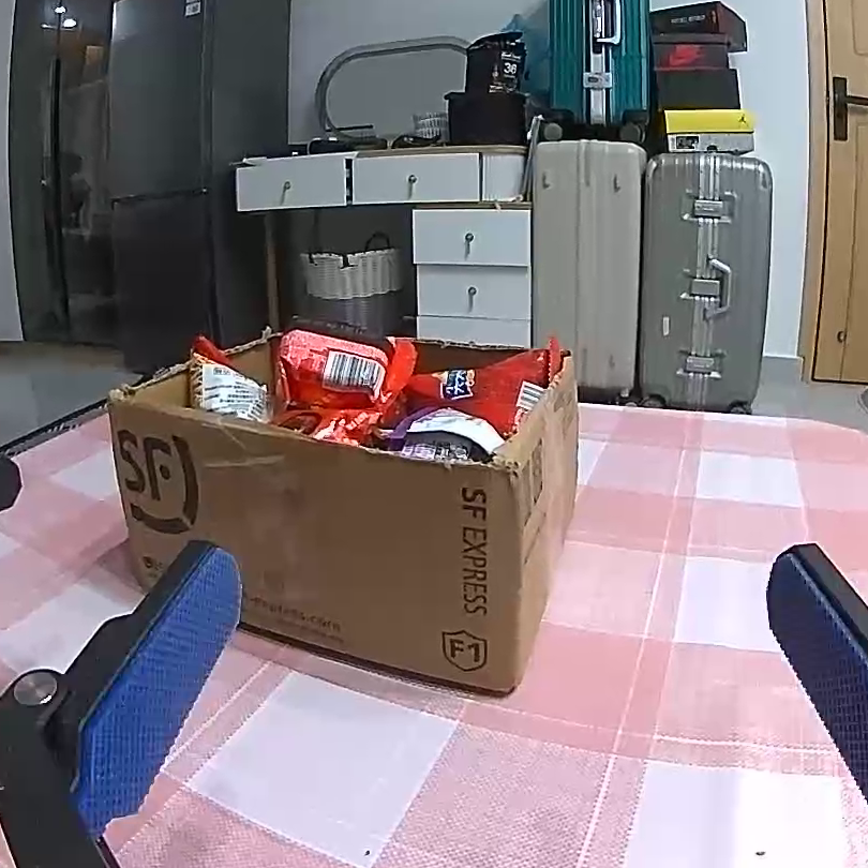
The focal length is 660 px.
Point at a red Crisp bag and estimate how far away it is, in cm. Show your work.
Pixel: (339, 385)
Opposite edges: (276, 376), (399, 394)
Apparent span = √((399 − 276)² + (394 − 376)²) = 124 px
True span ≈ 6.5 cm
Distance = focal length × true span / apparent span = 660 × 6.5 / 124 = 34.6 cm
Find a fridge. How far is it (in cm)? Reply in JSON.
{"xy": [195, 46], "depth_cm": 205.4}
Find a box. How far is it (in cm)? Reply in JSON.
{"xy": [404, 564], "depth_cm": 24.1}
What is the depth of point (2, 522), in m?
0.357
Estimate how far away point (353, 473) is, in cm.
23.7
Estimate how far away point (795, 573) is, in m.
0.094
